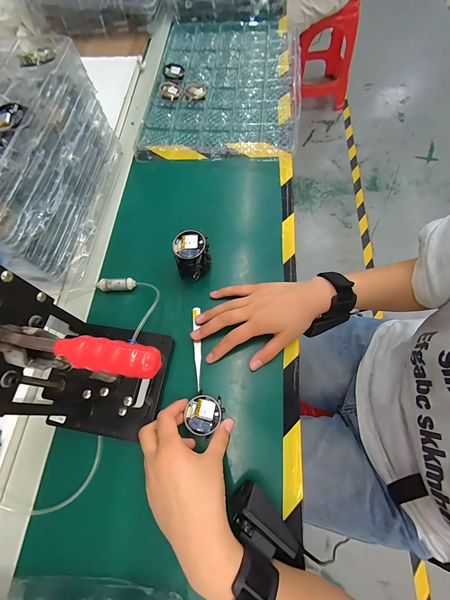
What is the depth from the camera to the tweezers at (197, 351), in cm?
37.2
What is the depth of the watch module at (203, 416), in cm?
33.4
